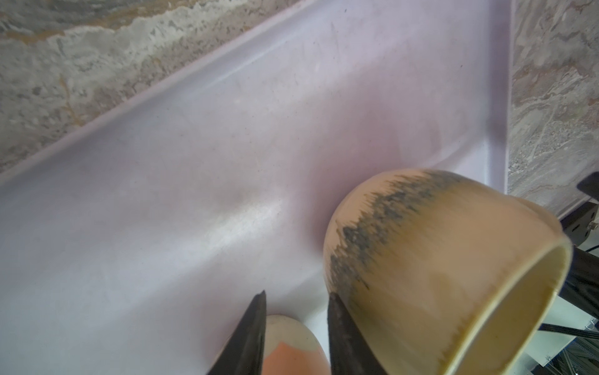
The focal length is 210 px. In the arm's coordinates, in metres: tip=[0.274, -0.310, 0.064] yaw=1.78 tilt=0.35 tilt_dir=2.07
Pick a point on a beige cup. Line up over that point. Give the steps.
Beige cup: pixel (437, 260)
Where the gripper would land: (269, 238)
Gap right in the picture ≈ 0.043 m
Gap up in the picture ≈ 0.031 m, ignoring height (the point only appears below the landing spot because of the viewpoint)
Picture right, in the arm's axes = (cos(yaw), sin(yaw)) = (cos(1.78), sin(1.78)) = (-0.208, 0.978)
Picture up, in the arm's axes = (-sin(yaw), cos(yaw)) = (-0.978, -0.208)
Move = gap right × picture right + gap up × picture up = 0.043 × (-0.208, 0.978) + 0.031 × (-0.978, -0.208) = (-0.039, 0.036) m
Target = tip + move = (0.274, -0.310) + (-0.039, 0.036) = (0.235, -0.274) m
Distance to move = √((-0.039)² + 0.036²) = 0.053 m
Lined up before the move (within 0.02 m)? 0.053 ≥ 0.02, so no
